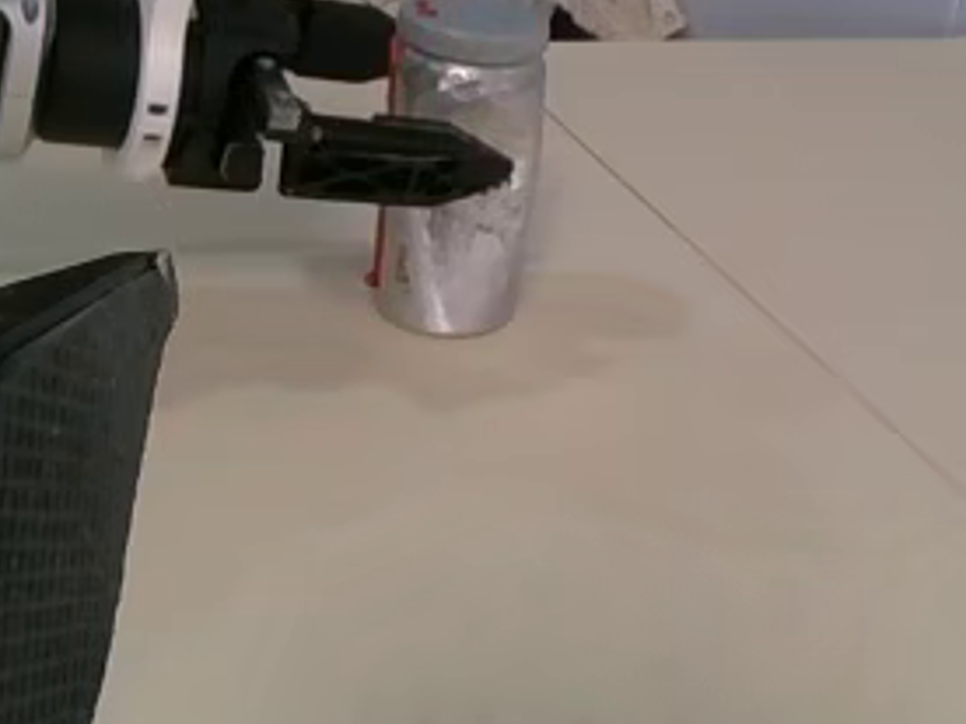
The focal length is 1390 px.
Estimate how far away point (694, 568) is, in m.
0.378
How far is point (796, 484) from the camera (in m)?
0.422
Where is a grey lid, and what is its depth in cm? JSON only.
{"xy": [442, 26], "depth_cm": 42.5}
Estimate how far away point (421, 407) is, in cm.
43.0
